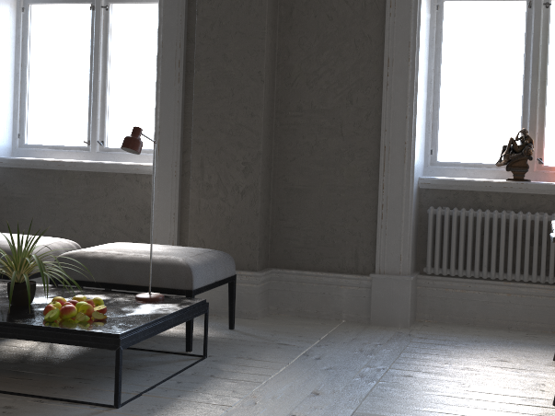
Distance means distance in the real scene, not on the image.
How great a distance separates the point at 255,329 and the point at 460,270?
129cm

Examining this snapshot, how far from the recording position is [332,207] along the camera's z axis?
506cm

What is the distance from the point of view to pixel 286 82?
16.8 ft

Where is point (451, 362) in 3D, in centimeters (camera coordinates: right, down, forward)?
(88, 78, 412)

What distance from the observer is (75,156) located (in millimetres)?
6060

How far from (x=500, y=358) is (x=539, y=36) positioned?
80.6 inches

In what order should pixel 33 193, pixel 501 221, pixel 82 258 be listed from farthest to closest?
pixel 33 193, pixel 501 221, pixel 82 258

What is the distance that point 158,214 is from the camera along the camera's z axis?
5.42 metres

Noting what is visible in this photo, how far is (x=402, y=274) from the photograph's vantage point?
4.92 meters

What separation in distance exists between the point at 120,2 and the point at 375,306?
2866 millimetres

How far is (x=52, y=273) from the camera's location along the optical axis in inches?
162

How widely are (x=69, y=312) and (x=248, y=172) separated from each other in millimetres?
1770

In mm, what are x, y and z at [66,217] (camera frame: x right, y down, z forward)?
(-1488, 64, 5933)

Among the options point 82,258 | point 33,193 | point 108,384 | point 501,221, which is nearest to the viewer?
point 108,384

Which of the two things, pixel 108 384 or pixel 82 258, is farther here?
pixel 82 258

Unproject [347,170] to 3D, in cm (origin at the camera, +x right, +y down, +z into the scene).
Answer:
(43, -23, 502)

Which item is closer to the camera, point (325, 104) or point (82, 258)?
point (82, 258)

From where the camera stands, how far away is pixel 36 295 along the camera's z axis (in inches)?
160

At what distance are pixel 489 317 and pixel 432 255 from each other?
0.51m

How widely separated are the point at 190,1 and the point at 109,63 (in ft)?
3.26

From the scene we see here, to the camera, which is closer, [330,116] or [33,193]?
[330,116]

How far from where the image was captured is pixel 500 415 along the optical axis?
130 inches

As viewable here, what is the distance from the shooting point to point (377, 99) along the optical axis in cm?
493
